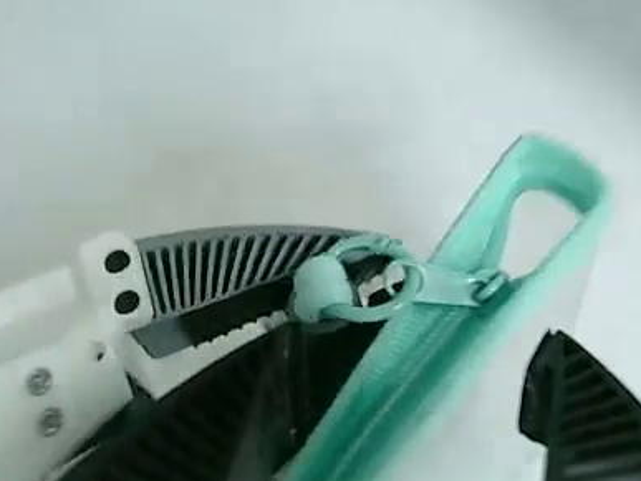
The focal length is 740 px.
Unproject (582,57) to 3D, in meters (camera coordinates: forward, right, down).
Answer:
(0.442, 0.157, -0.110)

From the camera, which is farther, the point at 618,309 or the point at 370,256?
the point at 618,309

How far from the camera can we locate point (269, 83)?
0.442 metres

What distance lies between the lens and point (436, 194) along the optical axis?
406 millimetres

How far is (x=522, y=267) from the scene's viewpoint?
0.385 m

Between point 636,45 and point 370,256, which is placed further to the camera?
point 636,45

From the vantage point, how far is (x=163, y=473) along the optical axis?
0.093 metres

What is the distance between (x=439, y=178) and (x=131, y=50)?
0.664 ft

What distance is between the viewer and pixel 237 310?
18.6 centimetres

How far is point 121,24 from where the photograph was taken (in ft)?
1.526

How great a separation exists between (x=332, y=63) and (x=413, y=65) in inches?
1.92

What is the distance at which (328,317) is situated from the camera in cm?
16.6

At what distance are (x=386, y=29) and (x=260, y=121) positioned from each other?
101 millimetres

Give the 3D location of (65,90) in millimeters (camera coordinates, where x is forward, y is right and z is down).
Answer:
(444, -149, -88)

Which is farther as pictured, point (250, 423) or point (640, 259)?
point (640, 259)

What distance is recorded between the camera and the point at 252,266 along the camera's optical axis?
0.185 meters

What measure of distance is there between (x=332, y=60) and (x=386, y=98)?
0.043 meters
